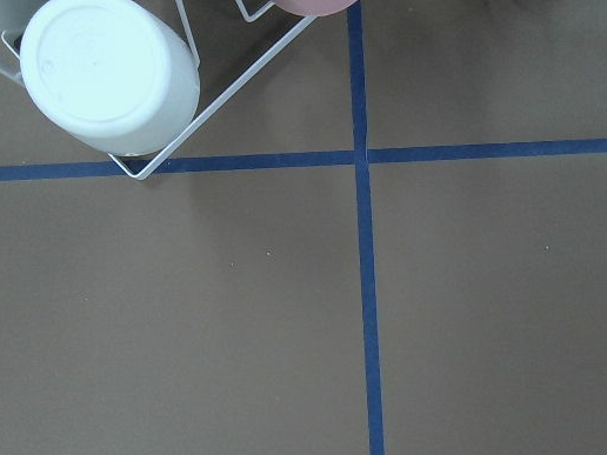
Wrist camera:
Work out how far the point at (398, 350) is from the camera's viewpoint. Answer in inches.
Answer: 14.7 inches
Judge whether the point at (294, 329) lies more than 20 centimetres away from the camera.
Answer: yes
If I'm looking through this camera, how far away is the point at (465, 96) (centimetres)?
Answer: 37.9 centimetres
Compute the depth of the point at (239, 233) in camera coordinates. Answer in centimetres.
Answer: 37.3 centimetres
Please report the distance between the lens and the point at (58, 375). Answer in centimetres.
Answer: 36.7 centimetres
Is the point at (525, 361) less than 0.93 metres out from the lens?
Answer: yes
